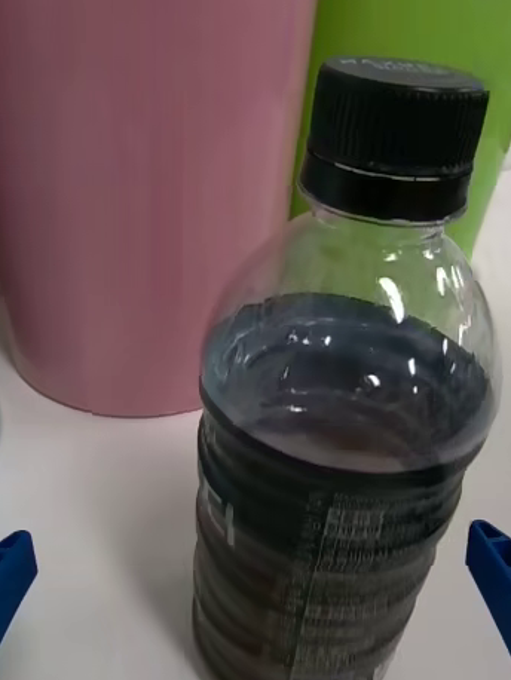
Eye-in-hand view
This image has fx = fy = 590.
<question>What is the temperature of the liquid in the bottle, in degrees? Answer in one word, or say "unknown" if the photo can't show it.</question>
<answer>Unknown</answer>
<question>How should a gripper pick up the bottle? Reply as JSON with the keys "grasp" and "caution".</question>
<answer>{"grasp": "close the jaws around the sides of the body", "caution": "squeeze gently, since the clear plastic may flex, and keep it upright"}</answer>
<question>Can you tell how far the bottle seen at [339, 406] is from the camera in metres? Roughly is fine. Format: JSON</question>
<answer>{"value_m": 0.11}</answer>
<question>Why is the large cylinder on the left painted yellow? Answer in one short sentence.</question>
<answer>The large cylinder on the left is pink, not yellow.</answer>
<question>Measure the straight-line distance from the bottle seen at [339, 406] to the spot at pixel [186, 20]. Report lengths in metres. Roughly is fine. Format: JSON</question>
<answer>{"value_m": 0.16}</answer>
